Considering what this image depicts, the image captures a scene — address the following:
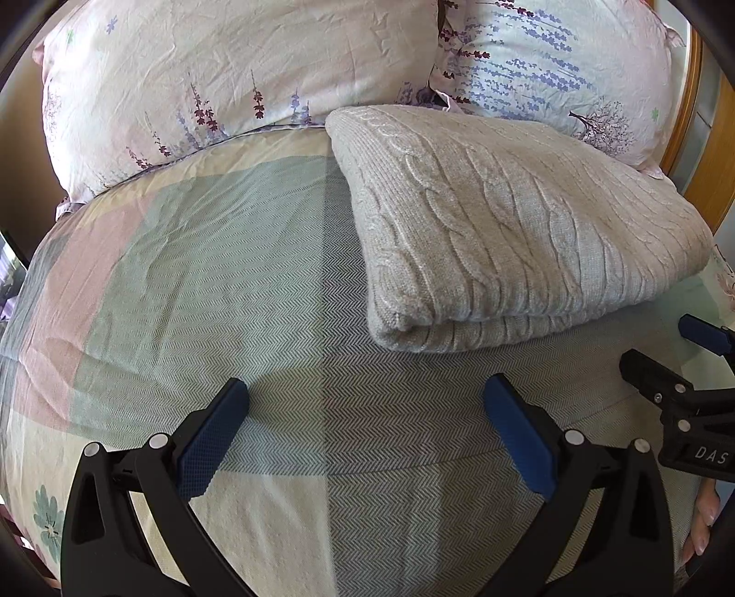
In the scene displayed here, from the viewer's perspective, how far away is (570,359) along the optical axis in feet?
0.445

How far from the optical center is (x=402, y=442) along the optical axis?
0.115 m

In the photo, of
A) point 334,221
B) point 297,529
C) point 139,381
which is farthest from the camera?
point 334,221

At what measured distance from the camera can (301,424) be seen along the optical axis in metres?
0.119

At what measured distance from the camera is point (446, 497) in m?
0.100

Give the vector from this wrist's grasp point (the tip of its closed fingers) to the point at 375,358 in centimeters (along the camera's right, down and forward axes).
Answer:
(0.4, -0.7, 0.6)

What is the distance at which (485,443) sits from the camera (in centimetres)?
11.3

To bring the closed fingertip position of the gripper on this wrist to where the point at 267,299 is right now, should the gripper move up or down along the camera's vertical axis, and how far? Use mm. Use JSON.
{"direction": "up", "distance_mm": 35}

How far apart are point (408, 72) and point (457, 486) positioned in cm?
32.4

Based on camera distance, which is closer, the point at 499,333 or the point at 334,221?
the point at 499,333

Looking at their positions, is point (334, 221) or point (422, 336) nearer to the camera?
point (422, 336)

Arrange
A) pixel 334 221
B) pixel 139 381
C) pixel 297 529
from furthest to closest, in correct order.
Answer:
pixel 334 221 → pixel 139 381 → pixel 297 529

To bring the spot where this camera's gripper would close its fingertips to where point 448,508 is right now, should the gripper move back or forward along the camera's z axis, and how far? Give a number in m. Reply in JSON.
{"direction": "back", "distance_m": 0.034}

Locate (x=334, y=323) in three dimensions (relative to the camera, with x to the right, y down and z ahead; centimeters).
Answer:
(-1.7, 1.2, 14.6)

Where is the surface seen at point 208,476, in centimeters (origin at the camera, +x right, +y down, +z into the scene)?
(-5.3, 5.8, 7.0)

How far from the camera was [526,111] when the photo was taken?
26.0 cm

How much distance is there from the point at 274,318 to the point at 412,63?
0.264 meters

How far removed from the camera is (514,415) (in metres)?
0.089

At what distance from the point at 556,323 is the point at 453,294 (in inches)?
3.07

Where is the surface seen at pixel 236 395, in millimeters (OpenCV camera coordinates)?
(-57, 41, 109)

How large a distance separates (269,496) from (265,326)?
87 mm

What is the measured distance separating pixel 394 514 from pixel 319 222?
0.174 meters

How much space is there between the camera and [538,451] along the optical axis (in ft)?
0.219

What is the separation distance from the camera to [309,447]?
113mm

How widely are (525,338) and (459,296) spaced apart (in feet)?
0.205

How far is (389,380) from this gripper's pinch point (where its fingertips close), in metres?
0.011
